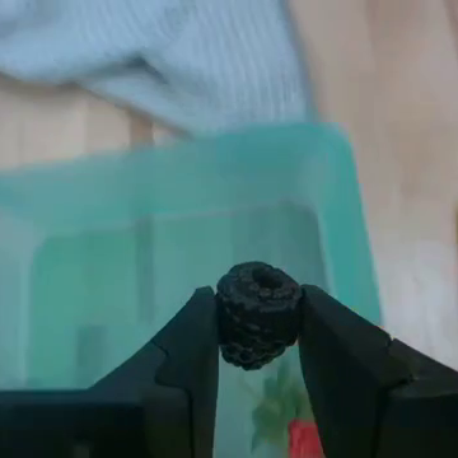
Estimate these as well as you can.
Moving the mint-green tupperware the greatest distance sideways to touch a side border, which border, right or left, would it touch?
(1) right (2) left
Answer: (1) right
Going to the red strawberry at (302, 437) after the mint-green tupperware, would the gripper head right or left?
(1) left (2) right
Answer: (2) right
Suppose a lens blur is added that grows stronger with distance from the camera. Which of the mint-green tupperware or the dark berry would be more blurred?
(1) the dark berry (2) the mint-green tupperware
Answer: (2) the mint-green tupperware
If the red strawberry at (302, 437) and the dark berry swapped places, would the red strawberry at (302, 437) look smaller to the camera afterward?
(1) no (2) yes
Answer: (1) no
